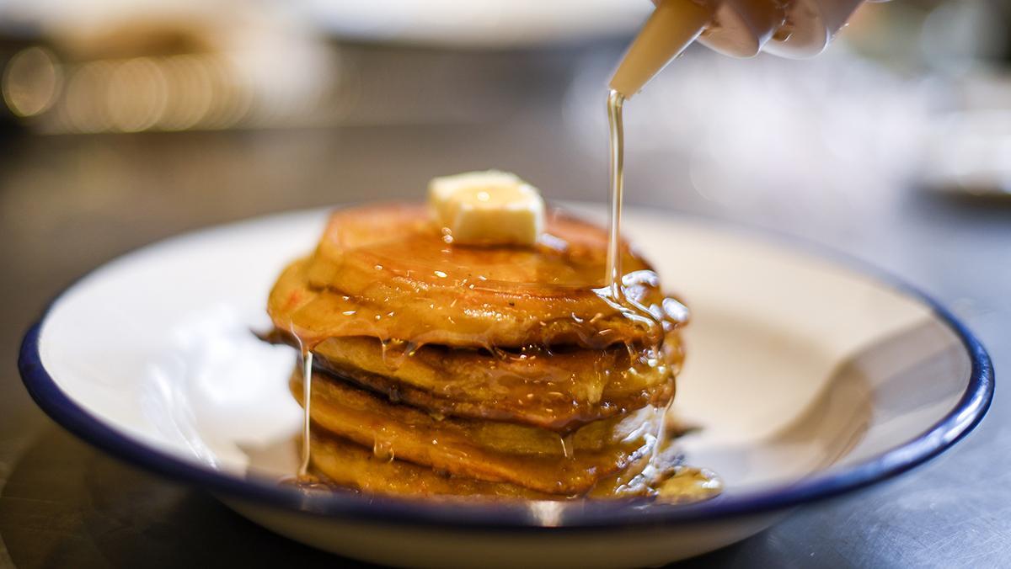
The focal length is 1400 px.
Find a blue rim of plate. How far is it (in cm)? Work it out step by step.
Location: (521, 509)
Edge pixels: (61, 424), (981, 417)
Apparent span = sqrt((981 - 61)^2 + (424 - 417)^2) = 920 px
Actual span ≈ 19.3 cm
Distance from the camera = focal length * actual span / apparent span = 1400 * 19.3 / 920 = 29.4 cm
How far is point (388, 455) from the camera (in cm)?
35.7
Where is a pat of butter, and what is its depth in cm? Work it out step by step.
Location: (487, 208)
Edge pixels: (429, 197), (542, 218)
Apparent span = sqrt((542 - 429)^2 + (218 - 197)^2) = 115 px
Actual span ≈ 3.2 cm
Distance from the camera = focal length * actual span / apparent span = 1400 * 3.2 / 115 = 39.0 cm
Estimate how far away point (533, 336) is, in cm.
34.8
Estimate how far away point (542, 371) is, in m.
0.34
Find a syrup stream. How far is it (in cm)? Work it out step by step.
Location: (615, 194)
Edge pixels: (617, 91), (617, 301)
Apparent span = 301 - 91 = 210 px
Actual span ≈ 5.6 cm
Distance from the camera = focal length * actual span / apparent span = 1400 * 5.6 / 210 = 37.3 cm
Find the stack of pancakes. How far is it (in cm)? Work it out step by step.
Location: (478, 360)
Edge pixels: (272, 317), (672, 396)
Apparent span = sqrt((672 - 272)^2 + (396 - 317)^2) = 408 px
Actual span ≈ 10.4 cm
Distance from the camera = focal length * actual span / apparent span = 1400 * 10.4 / 408 = 35.7 cm
